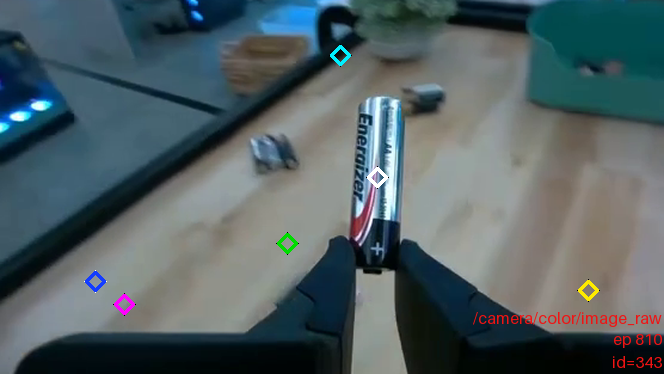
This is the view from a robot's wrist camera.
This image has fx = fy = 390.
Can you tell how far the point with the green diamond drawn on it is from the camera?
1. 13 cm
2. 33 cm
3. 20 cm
2
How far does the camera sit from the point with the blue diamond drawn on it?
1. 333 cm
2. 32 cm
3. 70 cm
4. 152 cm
2
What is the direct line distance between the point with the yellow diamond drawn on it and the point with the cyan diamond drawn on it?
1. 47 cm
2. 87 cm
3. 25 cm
1
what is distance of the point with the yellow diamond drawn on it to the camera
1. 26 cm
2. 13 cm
1
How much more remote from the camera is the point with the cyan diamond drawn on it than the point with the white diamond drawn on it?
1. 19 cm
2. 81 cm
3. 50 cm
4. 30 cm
3
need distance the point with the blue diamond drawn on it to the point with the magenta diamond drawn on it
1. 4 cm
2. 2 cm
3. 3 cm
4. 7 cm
1
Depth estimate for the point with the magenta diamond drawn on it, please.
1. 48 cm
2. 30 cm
2
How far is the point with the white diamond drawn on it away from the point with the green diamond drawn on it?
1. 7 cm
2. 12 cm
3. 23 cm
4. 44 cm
3
